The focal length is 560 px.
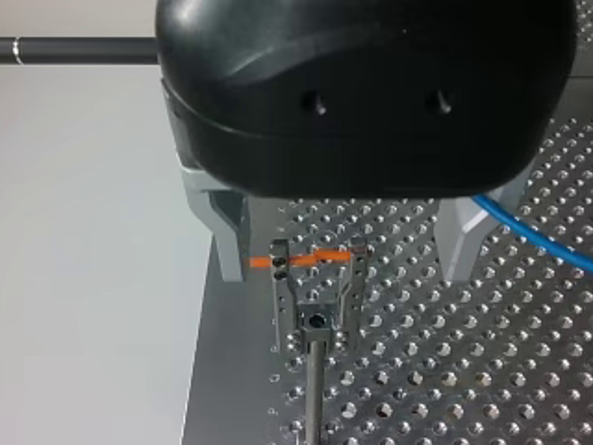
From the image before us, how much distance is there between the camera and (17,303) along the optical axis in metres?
0.39

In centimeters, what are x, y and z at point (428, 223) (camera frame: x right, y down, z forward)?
(9.8, 0.1, 41.6)

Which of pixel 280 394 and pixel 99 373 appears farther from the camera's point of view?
pixel 99 373

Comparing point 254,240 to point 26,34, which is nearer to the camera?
point 254,240

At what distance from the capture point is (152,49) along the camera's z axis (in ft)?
2.11

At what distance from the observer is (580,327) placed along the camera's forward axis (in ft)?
1.16

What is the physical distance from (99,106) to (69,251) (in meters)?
0.20

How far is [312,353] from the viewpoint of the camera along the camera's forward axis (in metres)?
0.23

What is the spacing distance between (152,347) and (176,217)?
12.0 centimetres

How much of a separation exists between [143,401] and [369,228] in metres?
0.19

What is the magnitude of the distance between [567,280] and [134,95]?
1.426ft

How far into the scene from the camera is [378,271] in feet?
1.26

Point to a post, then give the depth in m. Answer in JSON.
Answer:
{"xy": [314, 371], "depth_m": 0.238}

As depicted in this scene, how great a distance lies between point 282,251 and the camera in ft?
0.60

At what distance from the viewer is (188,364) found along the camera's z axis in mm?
353

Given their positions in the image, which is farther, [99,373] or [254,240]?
[254,240]

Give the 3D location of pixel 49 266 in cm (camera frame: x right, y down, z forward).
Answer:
(-18.0, 3.2, 41.4)

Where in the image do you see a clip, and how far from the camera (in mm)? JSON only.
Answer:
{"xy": [319, 321], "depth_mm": 220}

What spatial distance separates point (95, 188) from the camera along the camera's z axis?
0.48m
